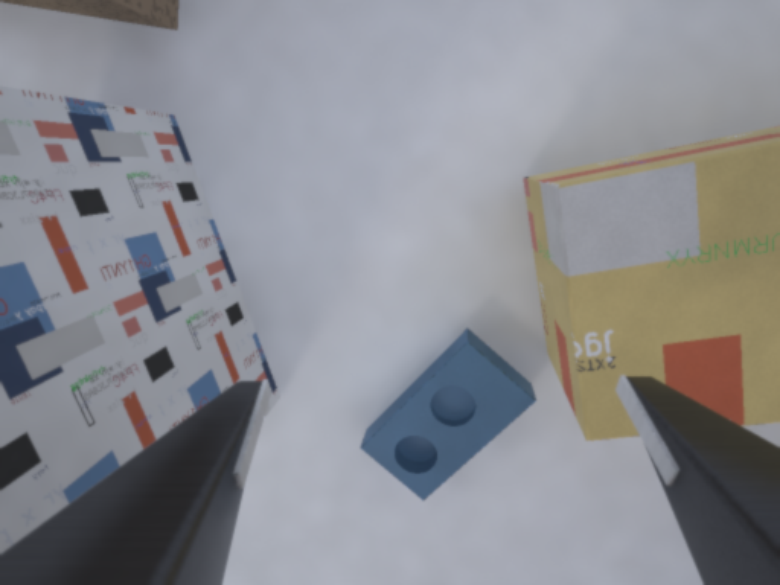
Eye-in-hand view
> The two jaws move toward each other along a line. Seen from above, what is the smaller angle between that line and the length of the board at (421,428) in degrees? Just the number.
49
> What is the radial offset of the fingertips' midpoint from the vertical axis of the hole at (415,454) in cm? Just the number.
6.9
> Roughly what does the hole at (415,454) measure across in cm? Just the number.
1.8
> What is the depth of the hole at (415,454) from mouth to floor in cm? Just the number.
0.8
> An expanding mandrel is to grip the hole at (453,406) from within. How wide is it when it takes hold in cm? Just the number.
1.8
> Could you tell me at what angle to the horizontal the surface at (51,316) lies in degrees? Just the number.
90
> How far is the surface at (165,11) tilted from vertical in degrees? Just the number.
0
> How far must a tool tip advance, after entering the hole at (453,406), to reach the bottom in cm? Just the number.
0.5
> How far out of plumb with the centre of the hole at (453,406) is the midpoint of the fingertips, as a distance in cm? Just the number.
4.5
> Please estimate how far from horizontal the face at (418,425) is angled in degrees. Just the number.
0
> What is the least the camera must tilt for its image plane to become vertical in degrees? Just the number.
73
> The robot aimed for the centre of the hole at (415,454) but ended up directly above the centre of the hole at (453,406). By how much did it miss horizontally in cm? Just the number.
2.7
